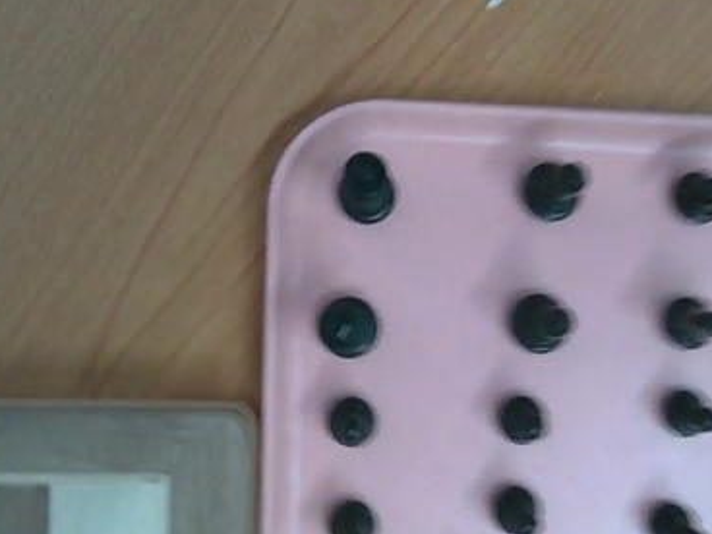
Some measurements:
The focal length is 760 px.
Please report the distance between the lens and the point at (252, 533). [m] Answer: 0.223 m
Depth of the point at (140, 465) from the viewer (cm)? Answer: 22.0 cm
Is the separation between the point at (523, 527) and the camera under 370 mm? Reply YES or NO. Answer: YES
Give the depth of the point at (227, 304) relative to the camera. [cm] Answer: 24.9 cm
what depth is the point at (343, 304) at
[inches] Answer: 9.4 in
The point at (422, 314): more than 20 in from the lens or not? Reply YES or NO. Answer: NO
